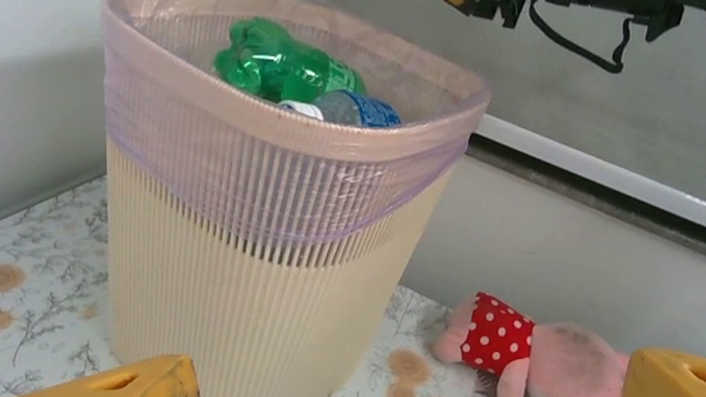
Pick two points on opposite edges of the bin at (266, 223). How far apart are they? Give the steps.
Physical size ~ 24.8 cm
Edge pixels: (107, 142), (395, 285)
Apparent size = sqrt((395 - 107)**2 + (285 - 142)**2) = 322 px
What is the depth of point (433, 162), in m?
0.376
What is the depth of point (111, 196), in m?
0.393
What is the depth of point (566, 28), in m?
0.634
